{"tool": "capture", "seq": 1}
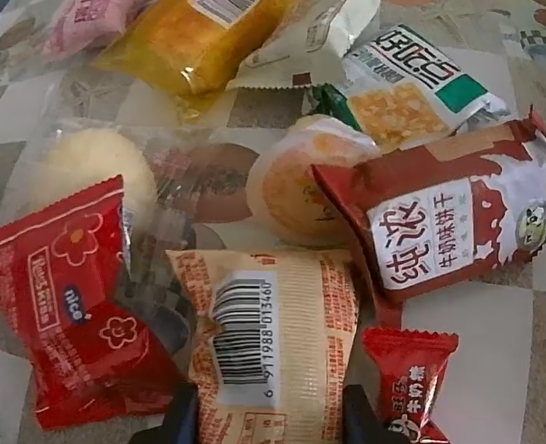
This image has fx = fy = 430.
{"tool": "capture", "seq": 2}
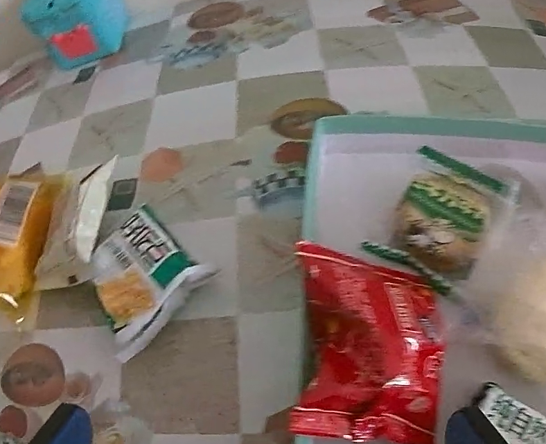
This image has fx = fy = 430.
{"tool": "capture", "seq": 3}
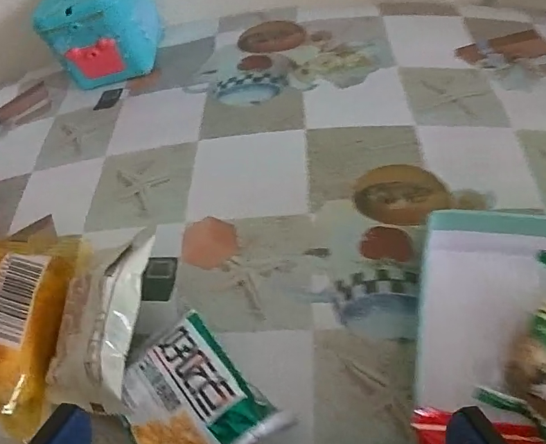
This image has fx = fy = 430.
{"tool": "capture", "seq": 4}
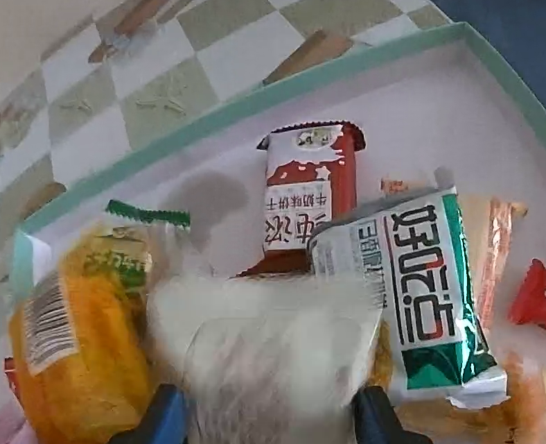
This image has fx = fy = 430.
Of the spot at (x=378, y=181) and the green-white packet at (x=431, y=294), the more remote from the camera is the spot at (x=378, y=181).
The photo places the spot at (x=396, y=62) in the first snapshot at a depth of 158 mm.
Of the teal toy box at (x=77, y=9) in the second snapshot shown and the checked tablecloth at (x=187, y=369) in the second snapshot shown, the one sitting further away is the teal toy box.
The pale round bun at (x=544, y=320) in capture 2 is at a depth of 153 mm.
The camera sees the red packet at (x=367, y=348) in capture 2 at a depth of 159 mm.
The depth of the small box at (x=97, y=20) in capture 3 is 257 mm.
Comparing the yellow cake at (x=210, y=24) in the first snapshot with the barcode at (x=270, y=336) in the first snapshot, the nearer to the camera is the barcode.
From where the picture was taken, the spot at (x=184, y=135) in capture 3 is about 269 mm away.
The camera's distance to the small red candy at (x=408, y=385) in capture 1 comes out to 113 mm.
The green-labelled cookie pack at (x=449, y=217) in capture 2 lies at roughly 205 mm from the camera.
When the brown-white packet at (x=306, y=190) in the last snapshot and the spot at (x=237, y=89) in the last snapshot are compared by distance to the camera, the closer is the brown-white packet at (x=306, y=190) in the last snapshot.
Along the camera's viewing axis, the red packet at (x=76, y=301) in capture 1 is 122 mm out.
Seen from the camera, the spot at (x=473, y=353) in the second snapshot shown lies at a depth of 188 mm.
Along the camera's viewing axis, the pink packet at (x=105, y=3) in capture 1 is 228 mm out.
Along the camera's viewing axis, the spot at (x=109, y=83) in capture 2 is 349 mm out.
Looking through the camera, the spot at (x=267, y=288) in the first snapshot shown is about 118 mm away.
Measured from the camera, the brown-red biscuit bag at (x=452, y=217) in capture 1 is 115 mm away.
